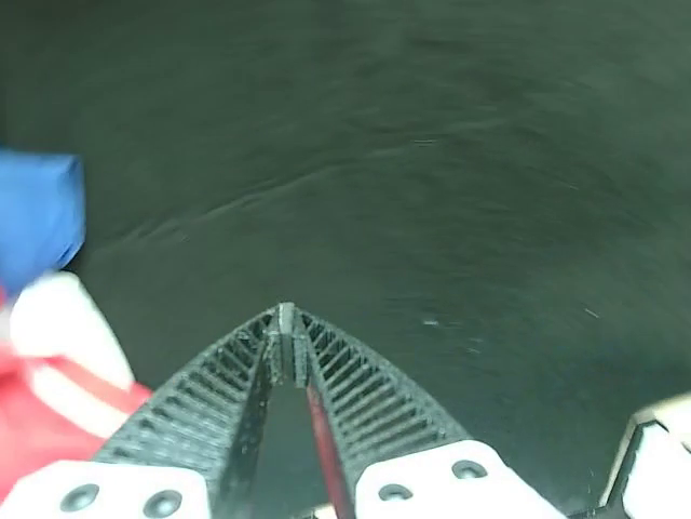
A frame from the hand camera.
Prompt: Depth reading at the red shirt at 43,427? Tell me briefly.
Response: Maybe 29.8cm.

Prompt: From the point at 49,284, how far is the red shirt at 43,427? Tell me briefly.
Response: Roughly 8.6cm.

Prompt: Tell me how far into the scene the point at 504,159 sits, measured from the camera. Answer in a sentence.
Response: It's 28.9cm away.

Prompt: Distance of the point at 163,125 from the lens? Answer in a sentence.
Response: It's roughly 29.7cm from the lens.

